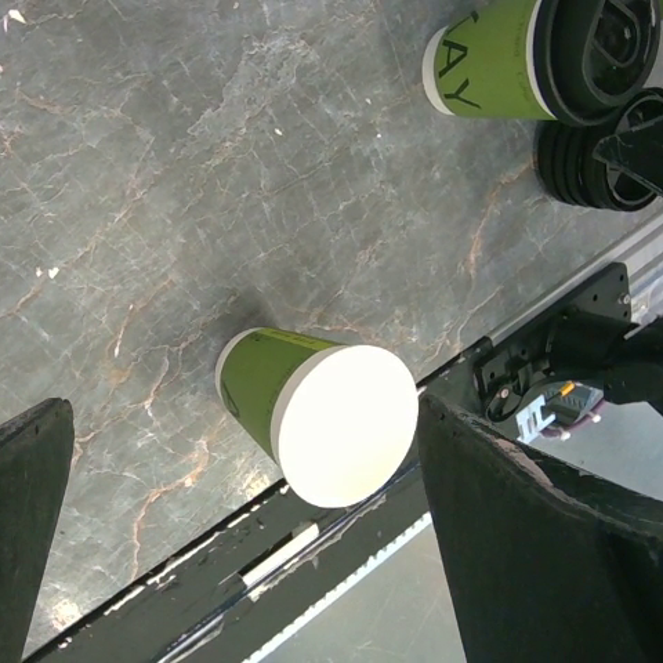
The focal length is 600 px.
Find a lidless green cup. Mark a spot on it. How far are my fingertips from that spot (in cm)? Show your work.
Where the fingertips would meet: at (242, 408), depth ~ 14.9 cm
Lidless green cup: at (319, 408), depth ~ 29.9 cm
Forward = object depth - fingertip depth = 29.9 - 14.9 = 15.0 cm
Right of the fingertips ~ 3.7 cm
Down from the fingertips ~ 1.9 cm
Distance = sqrt(forward**2 + right**2 + down**2) = sqrt(15.0**2 + 3.7**2 + 1.9**2) = 15.6 cm
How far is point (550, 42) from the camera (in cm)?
31.8
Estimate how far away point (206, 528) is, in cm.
41.9
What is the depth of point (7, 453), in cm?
10.9
